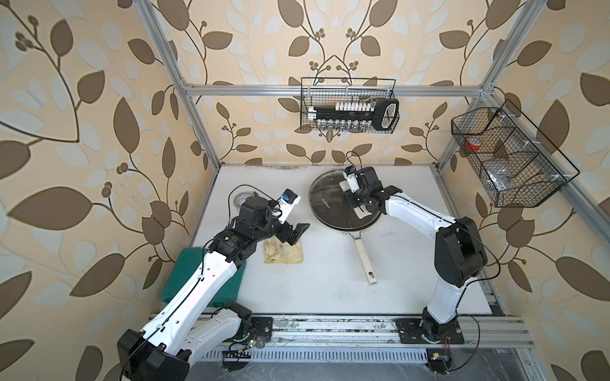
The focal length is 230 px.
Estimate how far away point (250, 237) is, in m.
0.555
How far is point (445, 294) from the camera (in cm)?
57.1
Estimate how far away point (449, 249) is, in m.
0.482
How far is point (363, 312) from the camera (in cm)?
79.7
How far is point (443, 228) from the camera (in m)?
0.511
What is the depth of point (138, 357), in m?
0.375
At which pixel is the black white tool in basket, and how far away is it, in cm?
(345, 115), 84.7 cm
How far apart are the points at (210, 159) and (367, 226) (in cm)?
85.8
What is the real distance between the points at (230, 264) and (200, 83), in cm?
78.2
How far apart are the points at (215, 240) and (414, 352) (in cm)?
68.0
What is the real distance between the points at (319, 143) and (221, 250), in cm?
77.2
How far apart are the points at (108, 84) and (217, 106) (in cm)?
41.8
